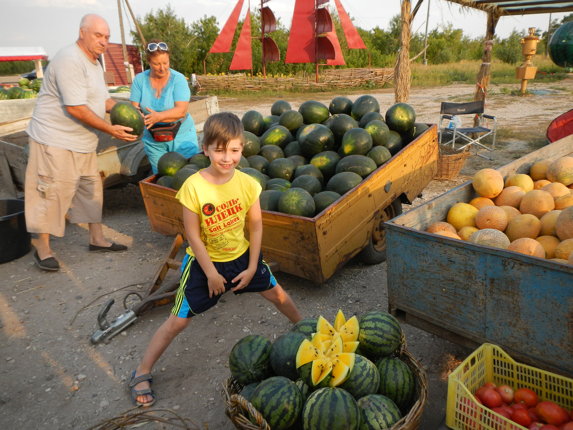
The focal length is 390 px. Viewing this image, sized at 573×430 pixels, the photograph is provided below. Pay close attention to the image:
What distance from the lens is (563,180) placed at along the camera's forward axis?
3.55 m

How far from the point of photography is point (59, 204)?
14.6 feet

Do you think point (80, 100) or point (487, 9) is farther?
point (487, 9)

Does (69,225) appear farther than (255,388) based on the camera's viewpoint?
Yes

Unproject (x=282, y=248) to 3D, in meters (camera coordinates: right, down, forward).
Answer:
(-0.04, 0.31, 3.63)

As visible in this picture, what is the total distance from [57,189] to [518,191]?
4655 millimetres

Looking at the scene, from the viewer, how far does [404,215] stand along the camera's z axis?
2.79 metres

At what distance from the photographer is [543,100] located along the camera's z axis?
53.5 feet

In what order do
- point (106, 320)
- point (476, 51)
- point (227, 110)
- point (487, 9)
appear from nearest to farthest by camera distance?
point (106, 320) < point (487, 9) < point (227, 110) < point (476, 51)

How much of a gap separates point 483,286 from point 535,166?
2338 mm

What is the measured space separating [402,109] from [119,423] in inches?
169

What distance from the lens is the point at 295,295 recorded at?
3881 millimetres

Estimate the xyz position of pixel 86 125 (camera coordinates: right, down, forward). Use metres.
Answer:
(-2.23, -1.00, 4.39)

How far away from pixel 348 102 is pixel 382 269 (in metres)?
2.42

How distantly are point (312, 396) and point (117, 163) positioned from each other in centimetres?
500

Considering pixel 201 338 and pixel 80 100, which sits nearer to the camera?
pixel 201 338

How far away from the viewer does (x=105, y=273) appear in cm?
448

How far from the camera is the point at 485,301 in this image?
2252 mm

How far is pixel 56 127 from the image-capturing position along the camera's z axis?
166 inches

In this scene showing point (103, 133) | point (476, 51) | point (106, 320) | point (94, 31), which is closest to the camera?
point (106, 320)

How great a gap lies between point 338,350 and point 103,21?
404 centimetres

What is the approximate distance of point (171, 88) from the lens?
4.57 meters

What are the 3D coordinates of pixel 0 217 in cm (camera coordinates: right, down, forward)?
(-333, 3, 458)
